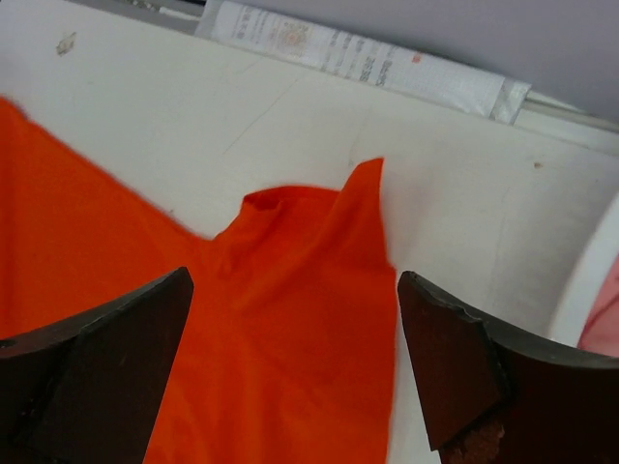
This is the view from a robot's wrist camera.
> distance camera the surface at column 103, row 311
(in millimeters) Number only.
98
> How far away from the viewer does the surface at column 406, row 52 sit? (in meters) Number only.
0.315
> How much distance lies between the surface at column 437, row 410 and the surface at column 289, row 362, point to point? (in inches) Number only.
8.0
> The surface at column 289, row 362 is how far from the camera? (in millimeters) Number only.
296
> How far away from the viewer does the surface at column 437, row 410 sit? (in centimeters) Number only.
10.7
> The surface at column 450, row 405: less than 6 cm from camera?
No
